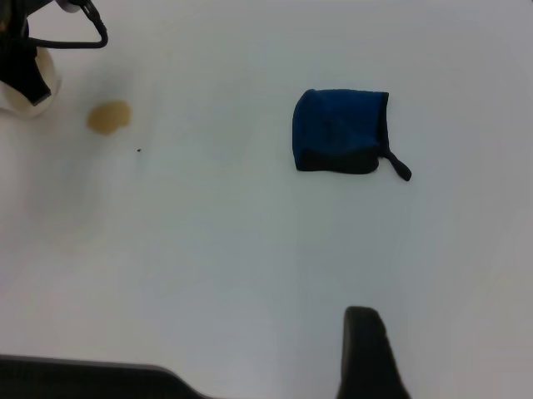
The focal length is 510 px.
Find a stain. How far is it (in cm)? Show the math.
Position in the image: (112, 115)
Opposite edges: (89, 127), (130, 107)
Span in pixels = sqrt((130 - 89)**2 + (127 - 107)**2) = 46 px
Actual span ~ 5.6 cm
Distance = focal length * actual span / span in pixels = 510 * 5.6 / 46 = 62.1 cm
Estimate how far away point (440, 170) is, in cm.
58.6
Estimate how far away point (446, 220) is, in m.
0.552
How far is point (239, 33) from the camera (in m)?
0.707
